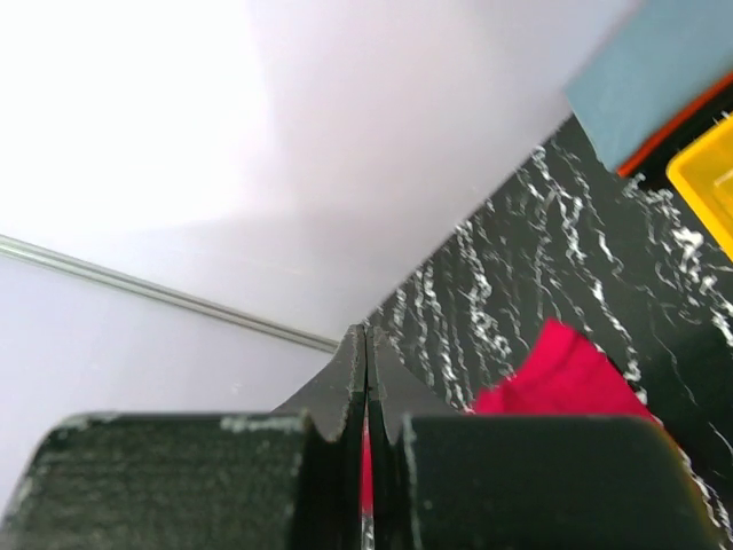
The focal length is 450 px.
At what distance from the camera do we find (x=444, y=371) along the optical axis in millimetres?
850

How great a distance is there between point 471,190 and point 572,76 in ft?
0.88

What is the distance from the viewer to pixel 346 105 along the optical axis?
75.6cm

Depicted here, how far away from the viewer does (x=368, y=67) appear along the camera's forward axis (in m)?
0.71

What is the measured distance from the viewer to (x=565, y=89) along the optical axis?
731mm

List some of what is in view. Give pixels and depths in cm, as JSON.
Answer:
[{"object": "red t-shirt", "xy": [561, 371], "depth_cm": 62.3}, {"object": "tray", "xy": [704, 185], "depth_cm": 50.0}, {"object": "grey-blue shirt", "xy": [653, 69], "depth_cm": 58.7}]

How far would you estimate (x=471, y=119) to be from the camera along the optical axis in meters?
0.79

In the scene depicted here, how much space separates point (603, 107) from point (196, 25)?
60.5 cm

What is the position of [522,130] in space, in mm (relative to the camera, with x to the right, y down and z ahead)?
(275, -271, 808)

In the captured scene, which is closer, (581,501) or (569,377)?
(581,501)

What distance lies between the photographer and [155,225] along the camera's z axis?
935 mm

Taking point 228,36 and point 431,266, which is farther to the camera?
point 431,266

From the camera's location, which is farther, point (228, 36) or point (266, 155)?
point (266, 155)

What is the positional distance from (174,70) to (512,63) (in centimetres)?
53.6

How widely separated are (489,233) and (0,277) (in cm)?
101.2

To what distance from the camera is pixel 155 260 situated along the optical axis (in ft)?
3.33

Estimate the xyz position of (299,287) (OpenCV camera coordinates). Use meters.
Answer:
(-0.177, 0.018, 1.112)

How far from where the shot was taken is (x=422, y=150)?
832mm
